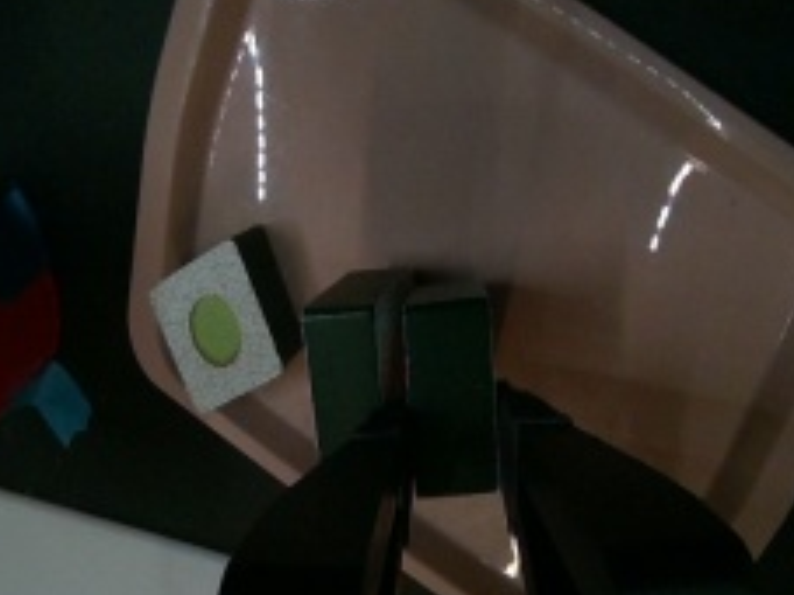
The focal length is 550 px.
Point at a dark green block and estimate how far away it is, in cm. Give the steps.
Location: (449, 337)
Endpoints: (410, 390), (494, 390)
Size in the image = 494 - 410 = 84 px
True size ≈ 2.0 cm
Depth = focal length * true size / size in the image = 550 * 2.0 / 84 = 13.1 cm
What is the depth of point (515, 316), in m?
0.177
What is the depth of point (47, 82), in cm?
19.5
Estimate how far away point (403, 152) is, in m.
0.172
